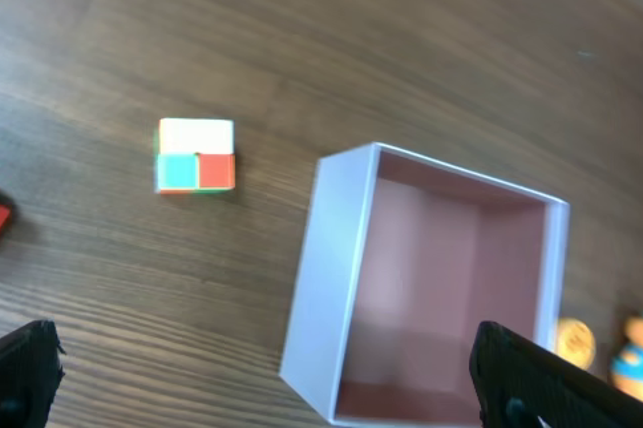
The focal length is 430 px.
Q: would the colour cube at (x=194, y=157) be more than 2.1 cm across
Reply YES or NO.
A: YES
Q: In this image, which is closer: the container or the colour cube at (x=194, y=157)? Reply in plain English.
A: Pretty sure it's the colour cube.
